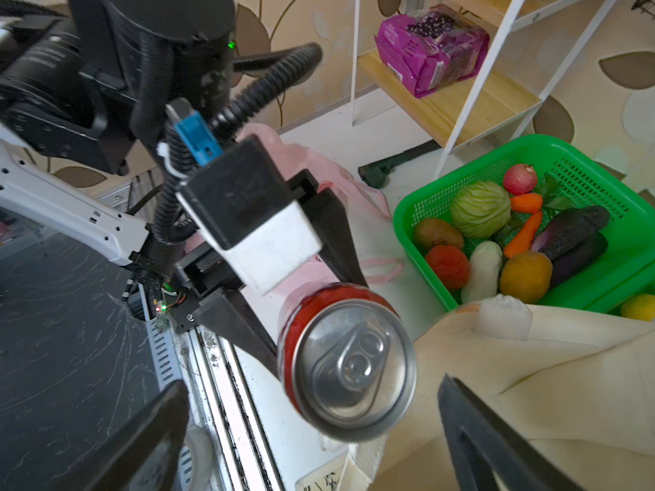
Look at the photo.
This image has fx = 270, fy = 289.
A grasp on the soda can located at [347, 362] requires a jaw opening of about 0.056 meters.
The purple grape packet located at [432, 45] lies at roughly 0.470 meters from the camera.
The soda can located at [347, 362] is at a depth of 0.115 meters.
